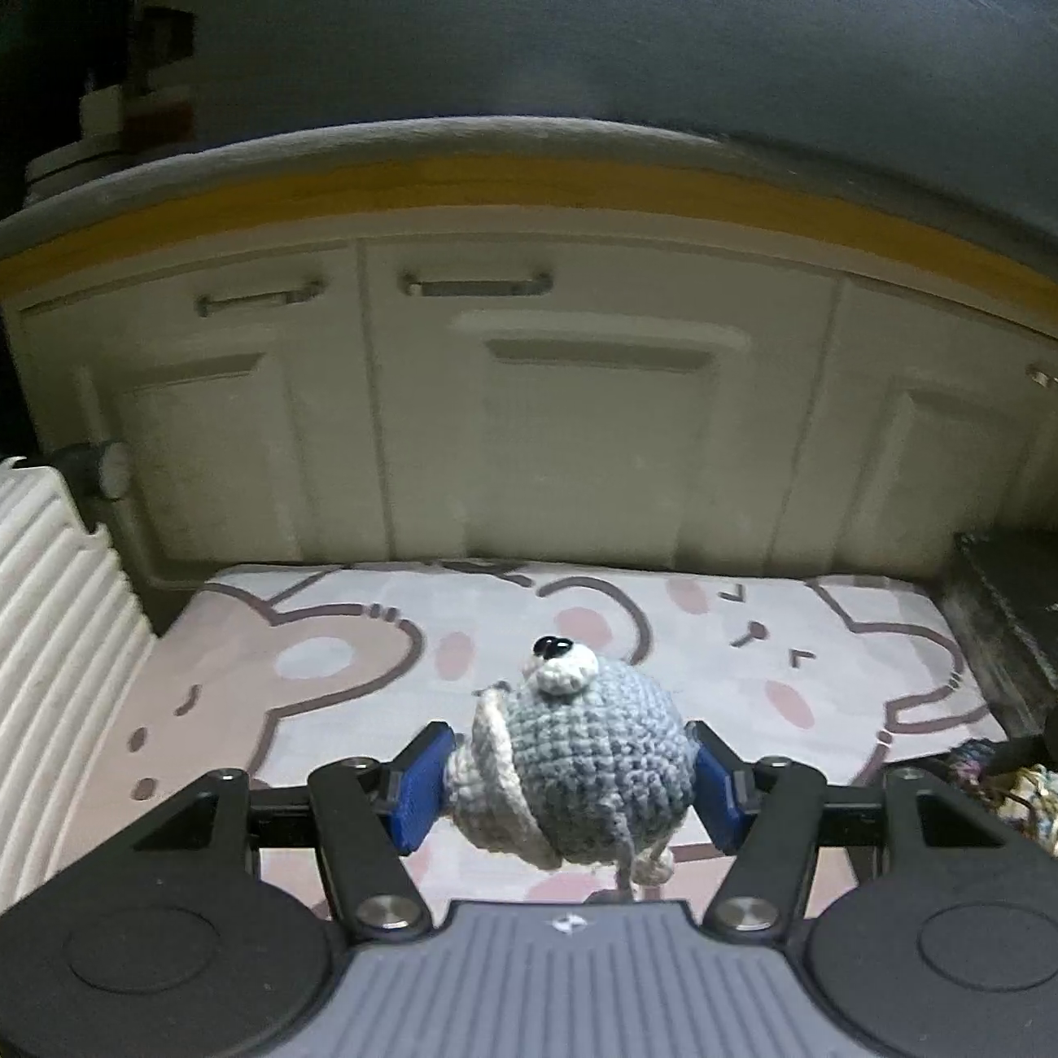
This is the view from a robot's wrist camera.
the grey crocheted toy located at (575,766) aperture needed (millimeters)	48
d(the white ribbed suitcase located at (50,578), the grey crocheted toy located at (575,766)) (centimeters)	41.7
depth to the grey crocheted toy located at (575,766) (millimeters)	115
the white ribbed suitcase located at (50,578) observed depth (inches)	12.3
